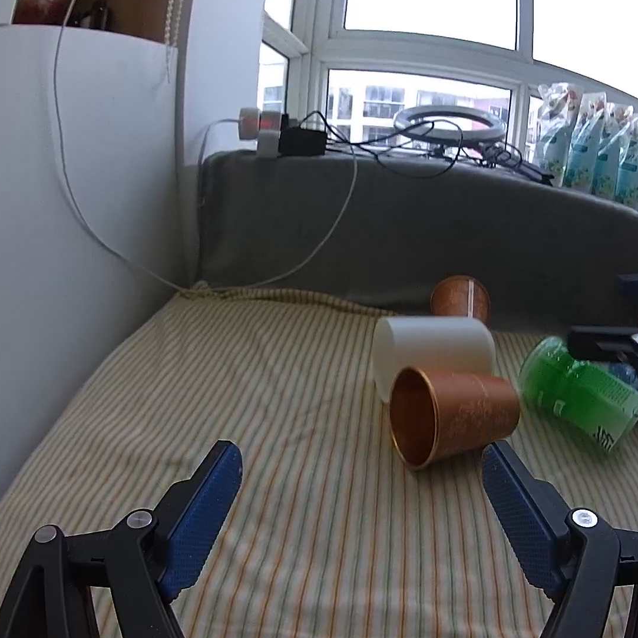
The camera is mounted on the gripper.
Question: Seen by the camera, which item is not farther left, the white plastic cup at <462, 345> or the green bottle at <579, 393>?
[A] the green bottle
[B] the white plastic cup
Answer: [A] the green bottle

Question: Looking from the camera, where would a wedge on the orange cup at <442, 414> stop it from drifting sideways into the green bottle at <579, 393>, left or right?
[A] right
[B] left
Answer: [A] right

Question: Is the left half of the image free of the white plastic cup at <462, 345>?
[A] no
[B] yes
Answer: [B] yes

